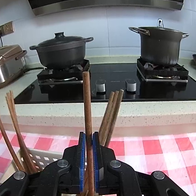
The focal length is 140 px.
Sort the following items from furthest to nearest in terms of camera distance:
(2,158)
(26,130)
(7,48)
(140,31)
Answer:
(7,48) > (140,31) > (26,130) > (2,158)

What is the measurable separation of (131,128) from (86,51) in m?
0.643

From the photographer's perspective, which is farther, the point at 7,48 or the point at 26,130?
the point at 7,48

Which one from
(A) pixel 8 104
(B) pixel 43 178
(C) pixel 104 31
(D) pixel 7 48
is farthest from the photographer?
(C) pixel 104 31

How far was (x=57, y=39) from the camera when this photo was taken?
0.533m

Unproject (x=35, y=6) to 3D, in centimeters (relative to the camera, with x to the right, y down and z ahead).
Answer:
(-35.0, -54.2, 62.0)

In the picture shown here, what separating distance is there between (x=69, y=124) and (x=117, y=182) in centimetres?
33.2

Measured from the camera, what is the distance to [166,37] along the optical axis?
460mm

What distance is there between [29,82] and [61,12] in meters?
0.490

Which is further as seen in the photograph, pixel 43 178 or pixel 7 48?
pixel 7 48

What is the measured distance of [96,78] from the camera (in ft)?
1.960

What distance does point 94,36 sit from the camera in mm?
820

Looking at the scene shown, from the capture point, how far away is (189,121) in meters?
0.352

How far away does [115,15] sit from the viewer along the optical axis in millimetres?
746

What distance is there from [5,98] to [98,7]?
2.392 feet

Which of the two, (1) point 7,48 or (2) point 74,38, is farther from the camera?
(1) point 7,48

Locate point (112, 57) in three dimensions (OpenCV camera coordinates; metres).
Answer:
(0.092, -0.260, 0.861)

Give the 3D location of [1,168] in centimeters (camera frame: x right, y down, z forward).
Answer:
(-28.6, 21.0, 30.2)

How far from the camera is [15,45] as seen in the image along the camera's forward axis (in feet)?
2.330

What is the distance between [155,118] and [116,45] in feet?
2.033

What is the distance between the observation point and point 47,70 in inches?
23.33

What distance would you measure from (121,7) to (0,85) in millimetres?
838

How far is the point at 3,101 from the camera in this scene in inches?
19.18
